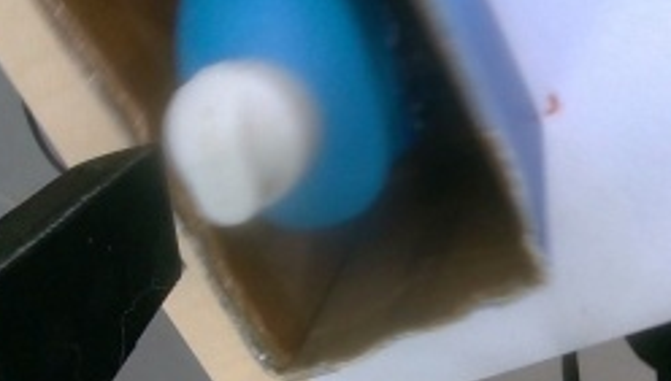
Question: So how far away from us is the point at x=531, y=347 in this picture?
Answer: It's 35.6 cm away.

Question: How far from the point at x=518, y=252 is the blue bottle at x=290, y=77?
Answer: The distance is about 8.5 cm.

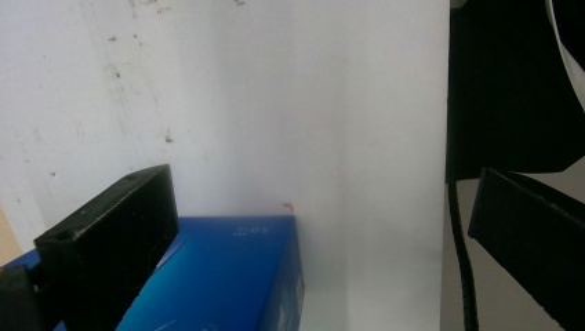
Question: So how far away from us is the blue box at x=221, y=275 in this picture?
Answer: It's 22.5 cm away.

Question: How far from the blue box at x=221, y=275 is the point at x=200, y=317?
Answer: The distance is about 4.0 cm.

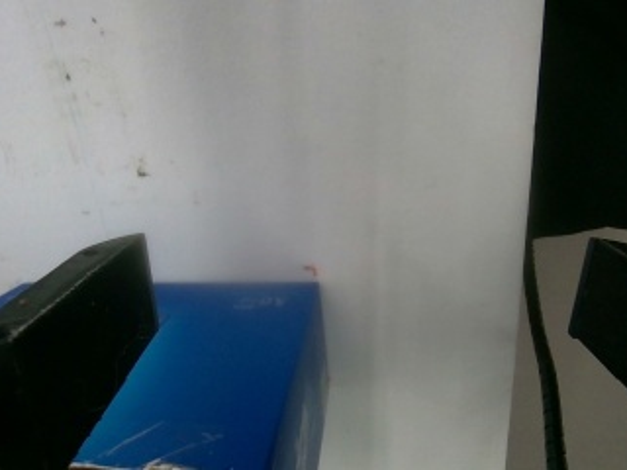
Question: So how far away from us is the point at x=434, y=200 in this picture?
Answer: It's 27.9 cm away.

Question: How far from the point at x=471, y=212 is the blue carton at x=220, y=382?
Answer: The distance is about 18.7 cm.

